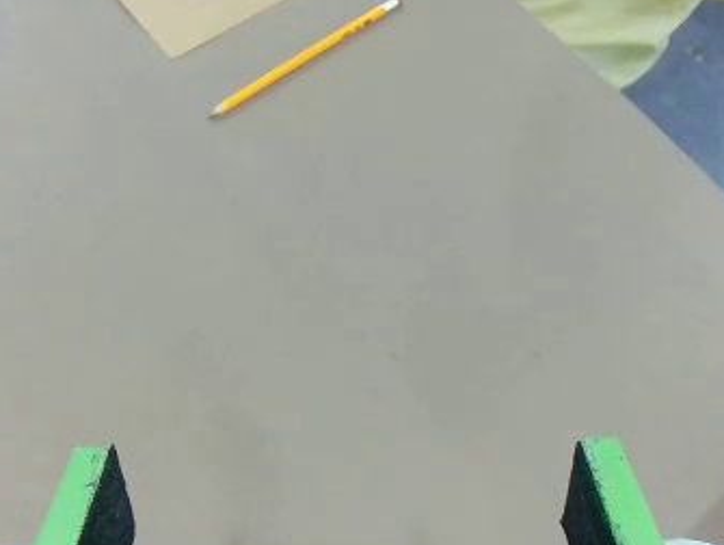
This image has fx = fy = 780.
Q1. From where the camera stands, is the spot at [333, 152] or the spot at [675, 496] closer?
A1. The spot at [675, 496] is nearer.

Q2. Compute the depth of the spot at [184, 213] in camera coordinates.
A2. Looks like 20.1 inches.

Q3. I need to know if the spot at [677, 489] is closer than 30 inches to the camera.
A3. yes

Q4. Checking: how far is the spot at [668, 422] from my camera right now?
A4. About 18.6 inches.

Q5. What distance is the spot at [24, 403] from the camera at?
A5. The camera is 17.7 inches from the spot at [24, 403].

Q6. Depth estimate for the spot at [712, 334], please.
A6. 19.7 inches.

